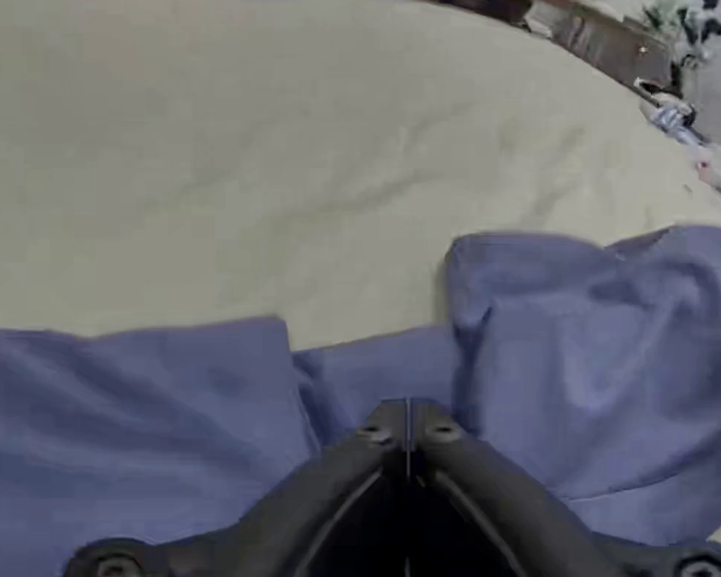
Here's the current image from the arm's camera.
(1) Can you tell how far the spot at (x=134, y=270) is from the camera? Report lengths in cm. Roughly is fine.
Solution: 16 cm.
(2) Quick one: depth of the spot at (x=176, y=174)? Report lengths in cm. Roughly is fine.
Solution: 21 cm.
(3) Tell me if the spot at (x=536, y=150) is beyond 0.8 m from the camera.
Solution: No.
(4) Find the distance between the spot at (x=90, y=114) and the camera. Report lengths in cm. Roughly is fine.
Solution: 23 cm.
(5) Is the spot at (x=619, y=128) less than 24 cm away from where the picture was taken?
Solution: No.
